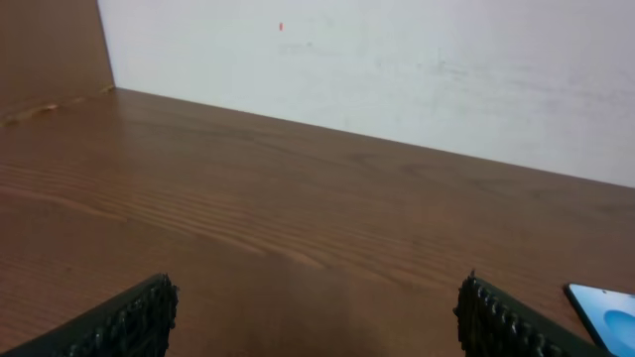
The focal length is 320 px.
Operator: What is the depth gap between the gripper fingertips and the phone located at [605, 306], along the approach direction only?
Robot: 15.6 centimetres
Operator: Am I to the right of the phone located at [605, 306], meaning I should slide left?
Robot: no
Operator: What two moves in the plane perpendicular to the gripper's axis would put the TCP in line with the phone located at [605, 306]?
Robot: 28.0 centimetres to the right, then 17.8 centimetres down
